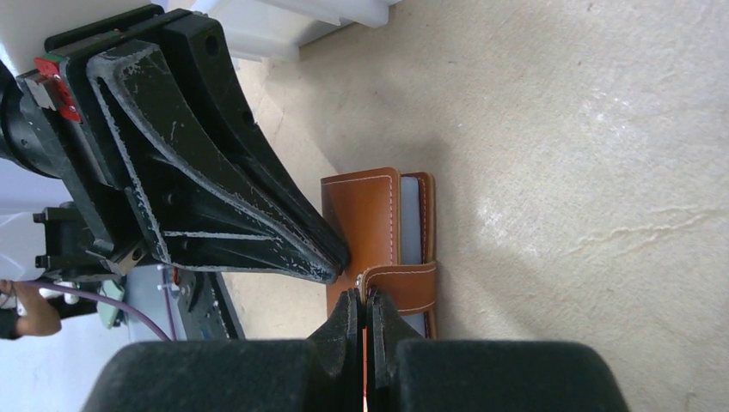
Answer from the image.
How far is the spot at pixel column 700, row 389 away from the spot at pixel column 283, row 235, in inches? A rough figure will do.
6 inches or so.
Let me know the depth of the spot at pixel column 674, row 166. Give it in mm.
It's 108 millimeters away.
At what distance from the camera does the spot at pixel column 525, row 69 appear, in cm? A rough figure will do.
It's roughly 14 centimeters from the lens.
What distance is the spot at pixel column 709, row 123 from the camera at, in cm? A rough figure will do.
About 10 centimeters from the camera.
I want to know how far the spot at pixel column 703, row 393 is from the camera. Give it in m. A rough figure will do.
Estimated at 0.11 meters.
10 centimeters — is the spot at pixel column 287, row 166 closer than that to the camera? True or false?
False.
